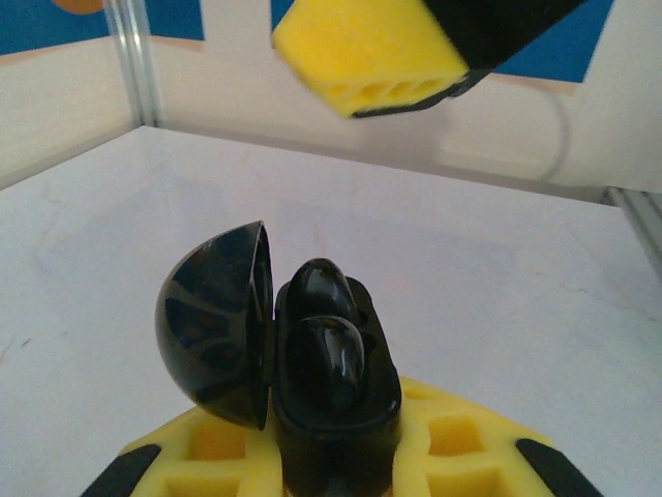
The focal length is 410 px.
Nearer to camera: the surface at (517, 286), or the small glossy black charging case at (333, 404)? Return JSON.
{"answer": "small glossy black charging case at (333, 404)"}
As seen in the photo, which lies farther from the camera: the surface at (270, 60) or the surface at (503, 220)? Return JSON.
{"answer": "surface at (270, 60)"}
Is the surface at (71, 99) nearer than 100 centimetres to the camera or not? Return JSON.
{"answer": true}
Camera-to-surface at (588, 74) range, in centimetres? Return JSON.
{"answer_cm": 49.1}
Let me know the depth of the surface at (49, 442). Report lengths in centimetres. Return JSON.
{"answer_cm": 23.4}
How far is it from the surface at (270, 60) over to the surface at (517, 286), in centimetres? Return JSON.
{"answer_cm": 46.9}
